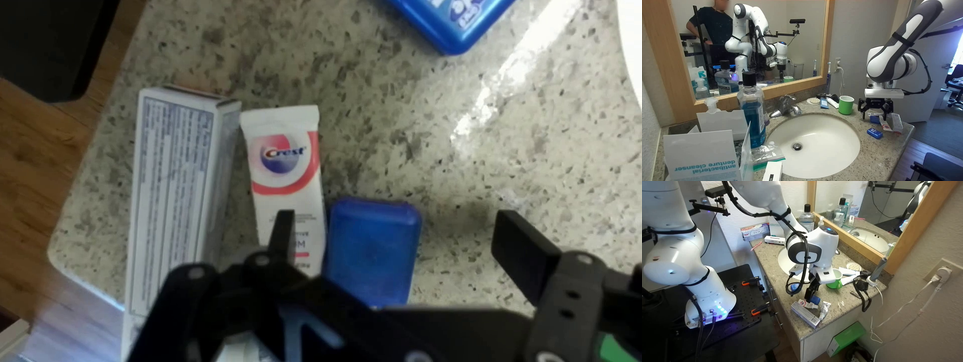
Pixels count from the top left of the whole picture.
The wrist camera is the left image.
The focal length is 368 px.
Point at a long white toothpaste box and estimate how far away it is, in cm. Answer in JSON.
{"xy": [173, 201], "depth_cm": 15.6}
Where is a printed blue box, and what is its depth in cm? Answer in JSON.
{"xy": [453, 22], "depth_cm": 13.6}
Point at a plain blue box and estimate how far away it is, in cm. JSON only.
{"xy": [374, 250], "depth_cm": 16.8}
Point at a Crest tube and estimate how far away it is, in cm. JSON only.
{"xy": [282, 172], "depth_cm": 17.2}
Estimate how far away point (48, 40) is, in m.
0.249
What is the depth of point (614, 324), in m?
0.114
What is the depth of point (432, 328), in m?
0.088
